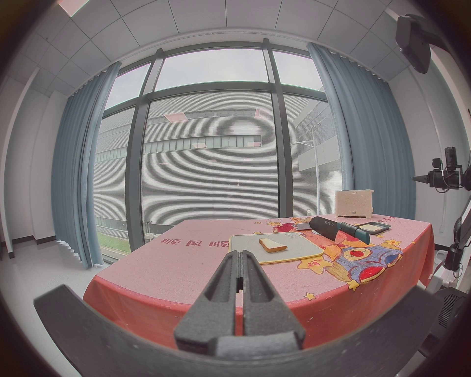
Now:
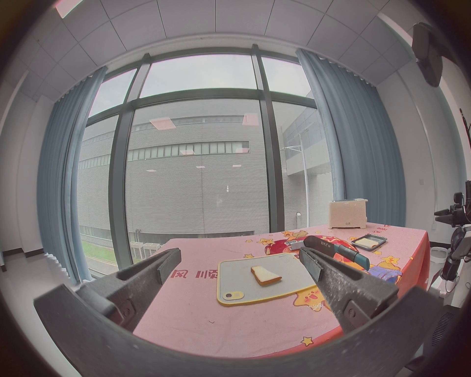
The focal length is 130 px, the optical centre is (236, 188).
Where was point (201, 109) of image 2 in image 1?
[214, 103]
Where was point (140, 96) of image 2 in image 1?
[155, 89]
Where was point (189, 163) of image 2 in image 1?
[201, 156]
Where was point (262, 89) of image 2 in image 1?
[274, 82]
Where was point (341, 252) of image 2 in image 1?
[343, 229]
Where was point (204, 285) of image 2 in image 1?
[216, 251]
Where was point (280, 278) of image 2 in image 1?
[286, 248]
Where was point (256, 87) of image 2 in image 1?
[267, 80]
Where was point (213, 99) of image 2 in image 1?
[226, 93]
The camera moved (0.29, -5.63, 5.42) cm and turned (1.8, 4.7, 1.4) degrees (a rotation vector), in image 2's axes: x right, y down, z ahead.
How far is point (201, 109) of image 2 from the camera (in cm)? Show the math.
Same point in image 1: (214, 103)
Lens distortion: too large to triangulate
Estimated depth ≈ 109.0 cm
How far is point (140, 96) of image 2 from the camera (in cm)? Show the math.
Same point in image 1: (155, 89)
Lens distortion: too large to triangulate
Estimated depth ≈ 107.5 cm
